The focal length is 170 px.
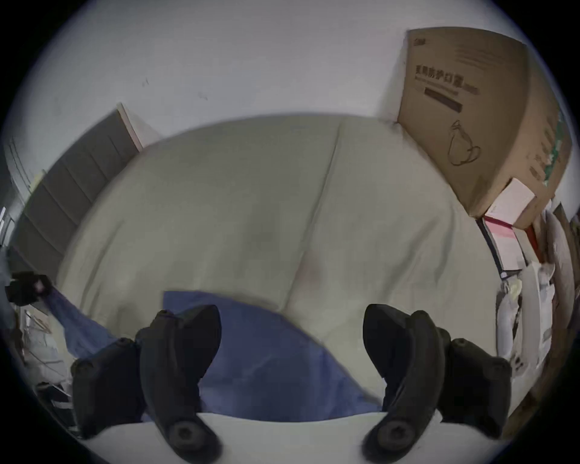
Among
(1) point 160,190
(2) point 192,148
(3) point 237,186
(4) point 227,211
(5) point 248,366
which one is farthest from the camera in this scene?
(2) point 192,148

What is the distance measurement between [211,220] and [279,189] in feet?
0.462

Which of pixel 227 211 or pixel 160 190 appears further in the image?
pixel 160 190

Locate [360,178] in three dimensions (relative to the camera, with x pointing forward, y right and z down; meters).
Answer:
(0.330, 0.149, -0.114)

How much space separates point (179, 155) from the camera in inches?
19.63

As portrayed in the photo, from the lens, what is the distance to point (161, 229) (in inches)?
11.38

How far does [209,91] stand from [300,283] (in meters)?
0.891

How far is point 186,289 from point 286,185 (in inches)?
10.00

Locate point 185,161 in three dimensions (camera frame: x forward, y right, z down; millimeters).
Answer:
(452, -331, -225)

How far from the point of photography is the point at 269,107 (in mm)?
638

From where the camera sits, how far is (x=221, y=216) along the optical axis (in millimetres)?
292

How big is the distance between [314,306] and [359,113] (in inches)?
31.76

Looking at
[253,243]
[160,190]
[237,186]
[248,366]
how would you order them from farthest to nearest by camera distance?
1. [160,190]
2. [237,186]
3. [253,243]
4. [248,366]

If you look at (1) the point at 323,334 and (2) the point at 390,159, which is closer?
(1) the point at 323,334

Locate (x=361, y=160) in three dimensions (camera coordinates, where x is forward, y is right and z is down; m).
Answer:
(0.371, 0.173, -0.174)

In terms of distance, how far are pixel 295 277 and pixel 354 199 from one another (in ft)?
0.583

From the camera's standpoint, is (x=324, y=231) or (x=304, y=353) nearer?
(x=304, y=353)

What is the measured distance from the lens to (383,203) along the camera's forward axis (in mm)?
286

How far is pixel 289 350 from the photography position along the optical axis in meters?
0.165

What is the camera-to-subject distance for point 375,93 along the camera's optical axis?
52.2 cm

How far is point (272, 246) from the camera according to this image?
24.8 cm

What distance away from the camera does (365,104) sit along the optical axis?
22.61 inches

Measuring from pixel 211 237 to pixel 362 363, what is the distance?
0.923 ft
